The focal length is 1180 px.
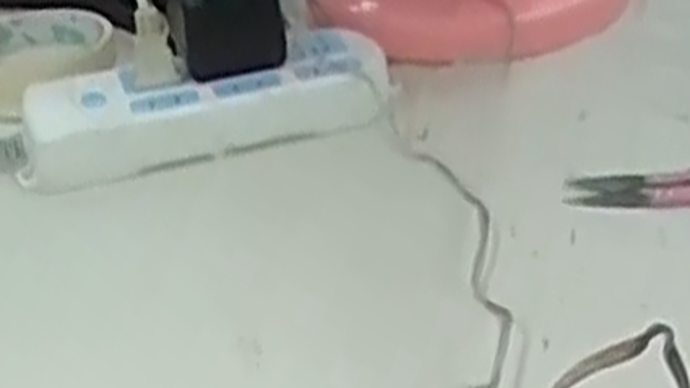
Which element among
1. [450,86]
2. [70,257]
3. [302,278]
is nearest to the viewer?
[302,278]

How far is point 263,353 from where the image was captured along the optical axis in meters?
0.442

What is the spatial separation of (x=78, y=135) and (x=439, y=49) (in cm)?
24.3

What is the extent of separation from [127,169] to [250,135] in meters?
0.064

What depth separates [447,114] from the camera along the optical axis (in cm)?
60.2

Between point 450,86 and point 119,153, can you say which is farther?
point 450,86

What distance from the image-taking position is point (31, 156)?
1.883 ft

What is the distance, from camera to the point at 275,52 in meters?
0.612

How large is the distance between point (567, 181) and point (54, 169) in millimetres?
244

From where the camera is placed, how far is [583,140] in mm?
548

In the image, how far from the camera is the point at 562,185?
0.529 metres

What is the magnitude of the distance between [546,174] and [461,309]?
108 millimetres

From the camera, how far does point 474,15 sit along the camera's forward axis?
0.675m

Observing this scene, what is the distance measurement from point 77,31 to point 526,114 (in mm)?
303

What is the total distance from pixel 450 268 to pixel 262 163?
14.0 centimetres

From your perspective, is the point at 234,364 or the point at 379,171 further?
the point at 379,171

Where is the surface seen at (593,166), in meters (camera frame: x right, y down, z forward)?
(0.110, -0.012, 0.528)

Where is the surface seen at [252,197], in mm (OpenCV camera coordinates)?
(-44, 2, 568)

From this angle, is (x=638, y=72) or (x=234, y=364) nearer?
(x=234, y=364)

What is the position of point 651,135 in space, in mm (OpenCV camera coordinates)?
(140, -27, 545)

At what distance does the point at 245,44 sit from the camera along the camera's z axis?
1.969 feet

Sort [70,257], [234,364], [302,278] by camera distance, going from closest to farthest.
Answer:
[234,364] < [302,278] < [70,257]

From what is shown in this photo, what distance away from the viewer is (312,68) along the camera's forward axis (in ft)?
1.972
